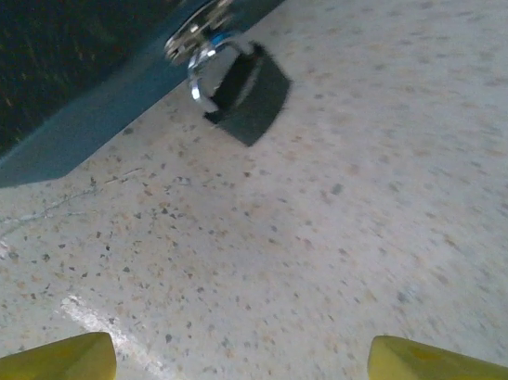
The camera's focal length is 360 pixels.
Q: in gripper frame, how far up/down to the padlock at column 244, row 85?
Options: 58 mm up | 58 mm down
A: 58 mm up
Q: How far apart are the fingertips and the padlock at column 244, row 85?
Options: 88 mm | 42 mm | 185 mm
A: 88 mm
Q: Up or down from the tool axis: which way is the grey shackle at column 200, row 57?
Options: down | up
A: up
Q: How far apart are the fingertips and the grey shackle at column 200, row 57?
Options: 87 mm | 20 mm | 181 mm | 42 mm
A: 87 mm
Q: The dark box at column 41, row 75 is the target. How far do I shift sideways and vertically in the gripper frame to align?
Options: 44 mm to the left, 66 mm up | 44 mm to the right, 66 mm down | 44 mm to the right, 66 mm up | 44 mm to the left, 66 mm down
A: 44 mm to the left, 66 mm up
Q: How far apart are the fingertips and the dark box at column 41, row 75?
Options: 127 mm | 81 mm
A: 81 mm
